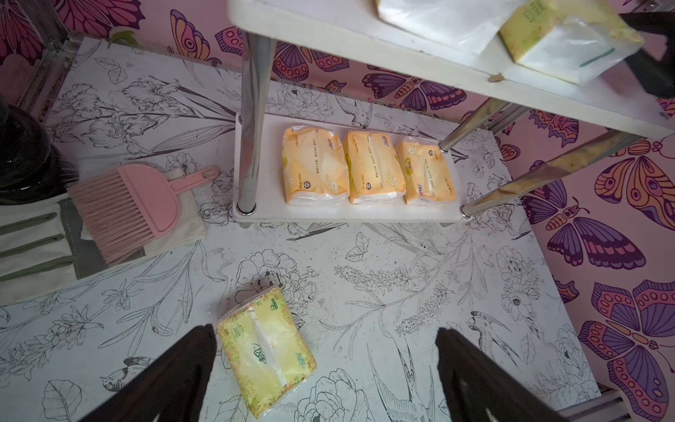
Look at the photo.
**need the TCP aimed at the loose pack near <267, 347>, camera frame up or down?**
down

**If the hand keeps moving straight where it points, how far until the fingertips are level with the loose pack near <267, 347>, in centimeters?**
14.2 cm

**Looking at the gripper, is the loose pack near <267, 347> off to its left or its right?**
left

